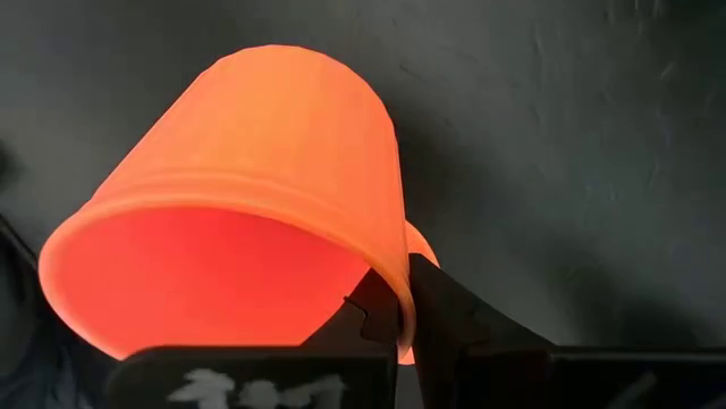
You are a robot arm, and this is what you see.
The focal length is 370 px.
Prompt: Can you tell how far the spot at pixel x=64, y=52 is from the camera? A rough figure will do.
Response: around 9 in

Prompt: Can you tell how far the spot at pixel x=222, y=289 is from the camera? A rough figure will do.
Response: around 5 in

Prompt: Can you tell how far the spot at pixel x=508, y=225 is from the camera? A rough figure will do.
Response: around 9 in

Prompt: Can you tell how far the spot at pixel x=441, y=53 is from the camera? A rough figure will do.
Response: around 8 in

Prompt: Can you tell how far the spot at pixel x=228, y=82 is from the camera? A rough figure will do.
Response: around 4 in

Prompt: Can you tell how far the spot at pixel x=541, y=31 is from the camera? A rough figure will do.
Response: around 8 in

